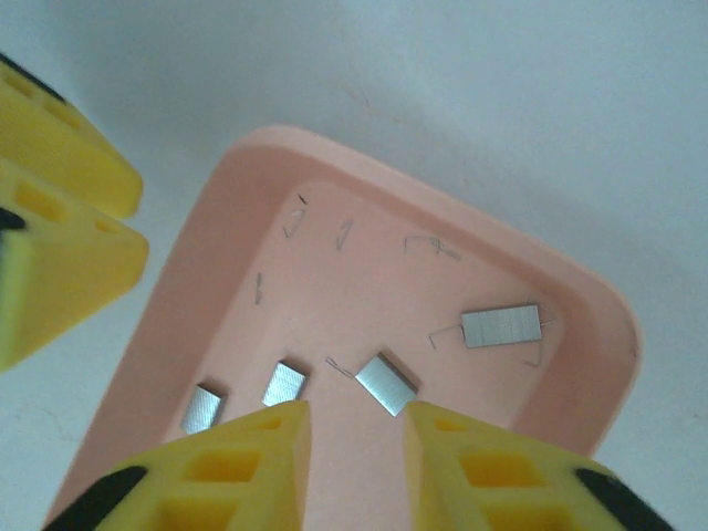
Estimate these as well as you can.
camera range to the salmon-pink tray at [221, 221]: 14.6 centimeters
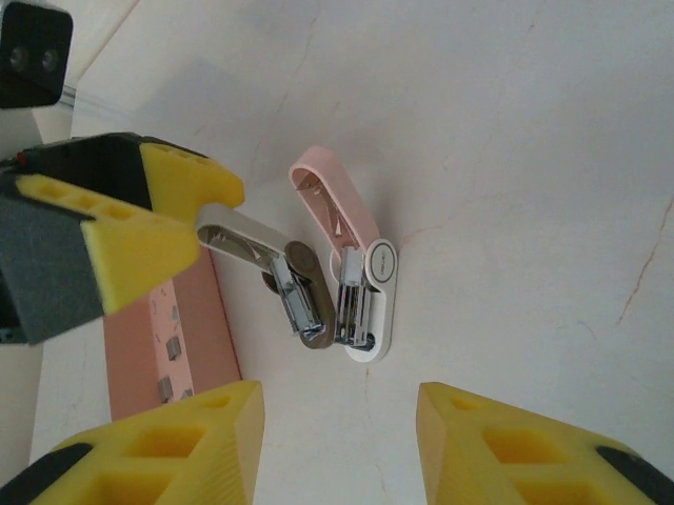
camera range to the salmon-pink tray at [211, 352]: 29.2 centimeters
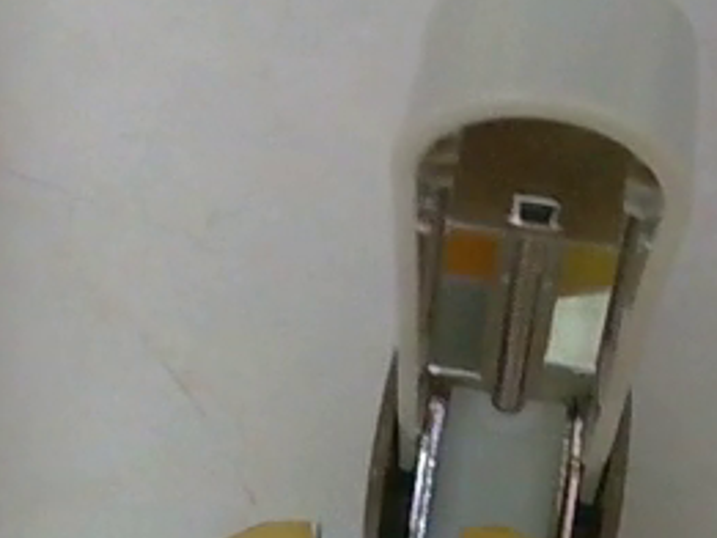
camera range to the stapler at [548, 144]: 7.6 centimeters
